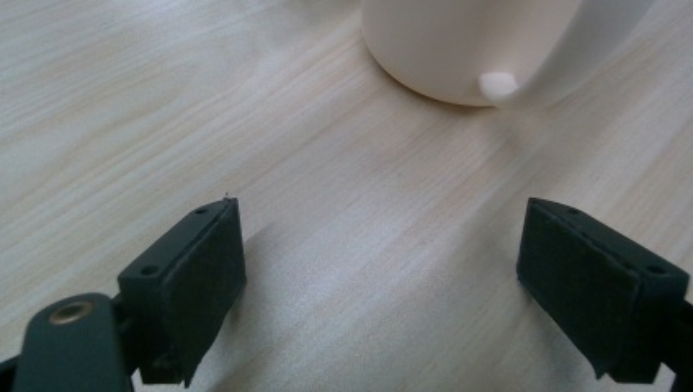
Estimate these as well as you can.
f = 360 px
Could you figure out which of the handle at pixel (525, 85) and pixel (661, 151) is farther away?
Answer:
pixel (661, 151)
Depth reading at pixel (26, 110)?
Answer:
approximately 130 millimeters
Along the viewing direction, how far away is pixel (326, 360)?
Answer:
approximately 91 millimeters
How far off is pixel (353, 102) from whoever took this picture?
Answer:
approximately 135 millimeters
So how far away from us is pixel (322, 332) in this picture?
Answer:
approximately 95 millimeters
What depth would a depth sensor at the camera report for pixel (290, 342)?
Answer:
approximately 93 millimeters
